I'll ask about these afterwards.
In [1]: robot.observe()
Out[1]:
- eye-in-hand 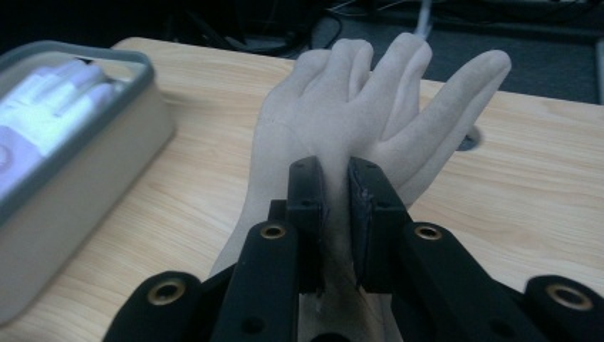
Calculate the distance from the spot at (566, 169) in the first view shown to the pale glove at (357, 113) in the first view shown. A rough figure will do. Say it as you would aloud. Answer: twenty-eight centimetres
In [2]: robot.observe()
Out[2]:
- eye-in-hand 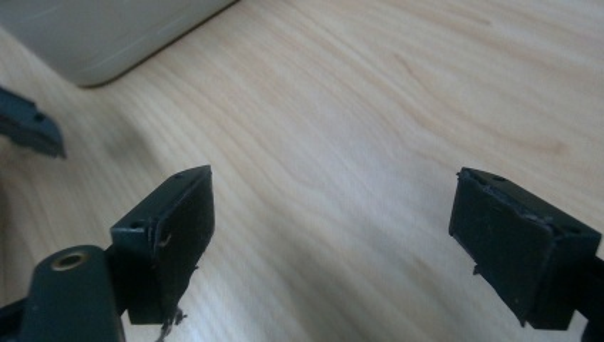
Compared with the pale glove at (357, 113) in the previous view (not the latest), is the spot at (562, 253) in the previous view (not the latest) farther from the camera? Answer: yes
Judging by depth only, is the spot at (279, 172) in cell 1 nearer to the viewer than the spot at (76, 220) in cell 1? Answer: yes
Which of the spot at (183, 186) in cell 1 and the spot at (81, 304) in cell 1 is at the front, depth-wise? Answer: the spot at (81, 304) in cell 1
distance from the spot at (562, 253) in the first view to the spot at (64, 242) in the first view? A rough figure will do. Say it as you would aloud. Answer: forty centimetres
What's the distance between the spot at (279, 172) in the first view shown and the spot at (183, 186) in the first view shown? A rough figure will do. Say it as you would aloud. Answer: twenty-three centimetres
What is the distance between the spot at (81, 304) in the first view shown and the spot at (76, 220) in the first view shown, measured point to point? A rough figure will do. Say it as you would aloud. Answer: seven centimetres
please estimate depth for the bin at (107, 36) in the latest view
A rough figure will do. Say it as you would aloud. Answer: nineteen centimetres
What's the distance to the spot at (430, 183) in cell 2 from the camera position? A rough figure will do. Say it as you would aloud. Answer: fourteen centimetres
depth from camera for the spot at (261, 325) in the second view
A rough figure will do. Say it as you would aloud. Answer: twelve centimetres
